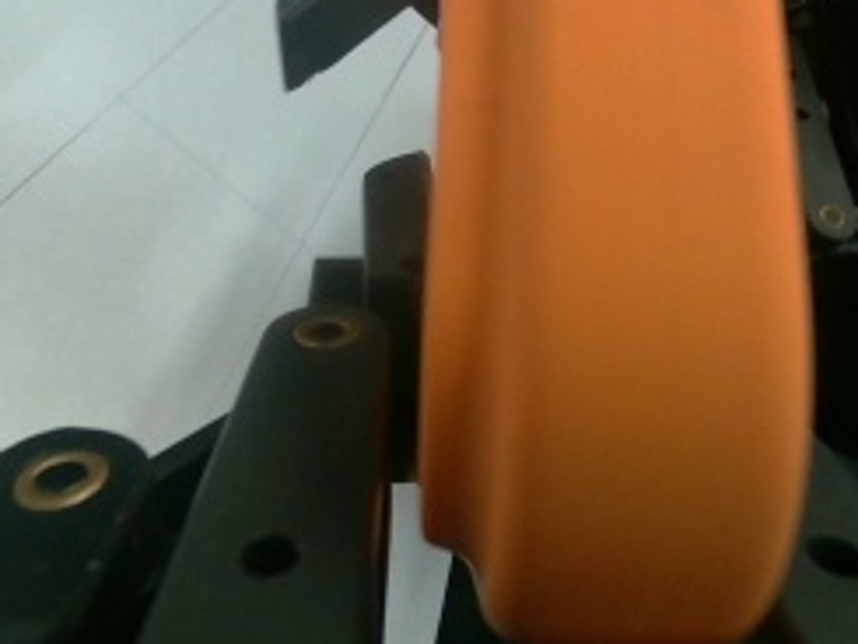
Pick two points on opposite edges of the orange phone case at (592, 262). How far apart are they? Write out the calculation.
Physical size ~ 2.6 cm
Opposite edges: (432, 262), (803, 262)
Size in pixels = 803 - 432 = 371 px
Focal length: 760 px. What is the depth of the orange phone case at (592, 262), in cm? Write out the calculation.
Depth = focal length * physical size / size in pixels = 760 * 2.6 / 371 = 5.3 cm
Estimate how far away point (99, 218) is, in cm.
26.1
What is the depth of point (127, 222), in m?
0.268
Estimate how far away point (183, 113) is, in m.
0.313
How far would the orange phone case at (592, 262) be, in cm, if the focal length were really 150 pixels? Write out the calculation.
Depth = focal length * physical size / size in pixels = 150 * 2.6 / 371 = 1.1 cm
